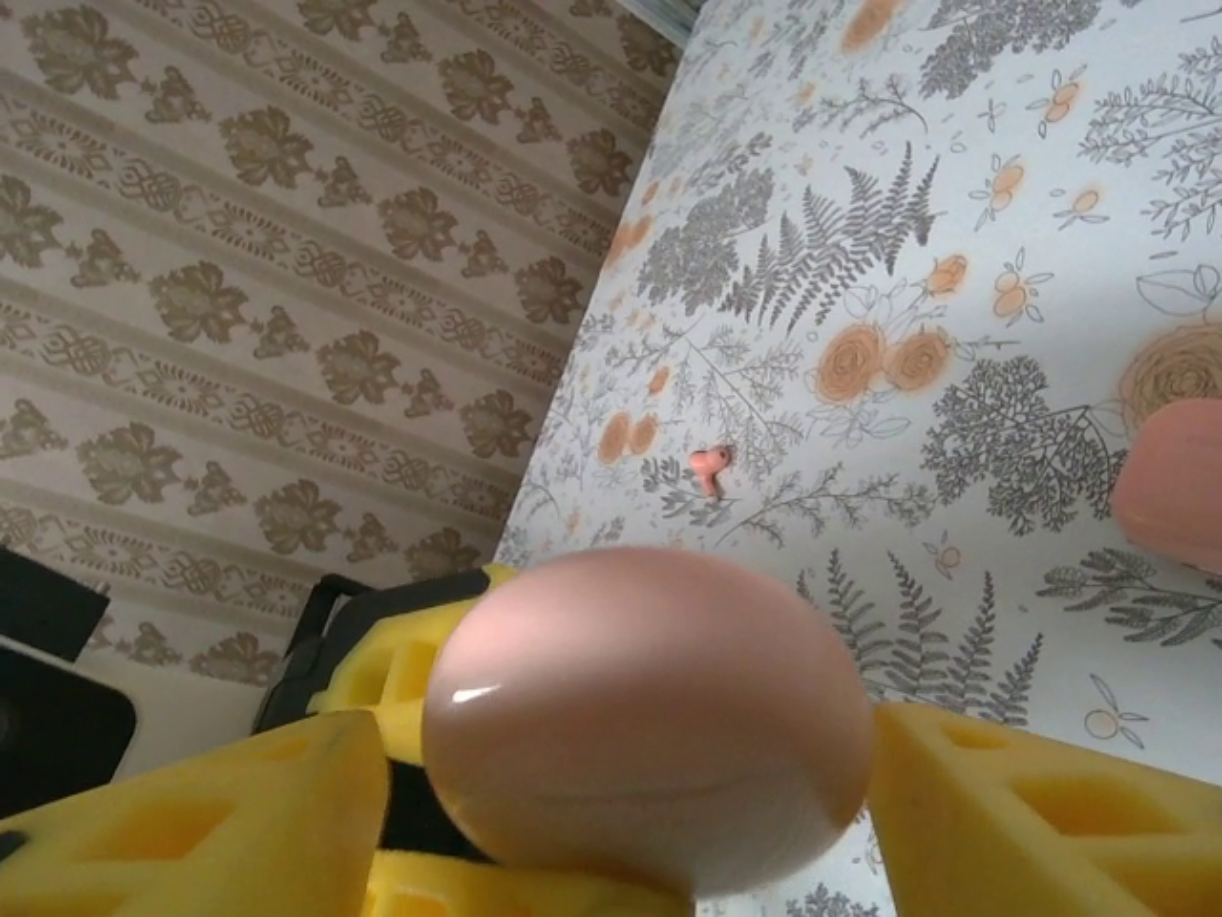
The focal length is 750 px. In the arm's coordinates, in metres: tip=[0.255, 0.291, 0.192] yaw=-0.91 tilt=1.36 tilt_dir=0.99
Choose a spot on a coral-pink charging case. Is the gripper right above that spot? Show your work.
Coral-pink charging case: at (1169, 488)
Where the gripper would land: (626, 742)
Error right in the image ≈ 0.032 m
Error up in the image ≈ 0.089 m
Image right, in the arm's axes = (cos(yaw), sin(yaw)) = (cos(-0.91), sin(-0.91)) = (0.614, -0.790)
Image up, in the arm's axes = (-sin(yaw), cos(yaw)) = (0.790, 0.614)
Move = error right × image right + error up × image up = 0.032 × (0.614, -0.790) + 0.089 × (0.790, 0.614) = (0.090, 0.029) m
New position = tip + move = (0.255, 0.291) + (0.090, 0.029) = (0.345, 0.320) m
Distance to move = √(0.090² + 0.029²) = 0.095 m
Lined up (within 0.02 m)? 0.095 ≥ 0.02, so no
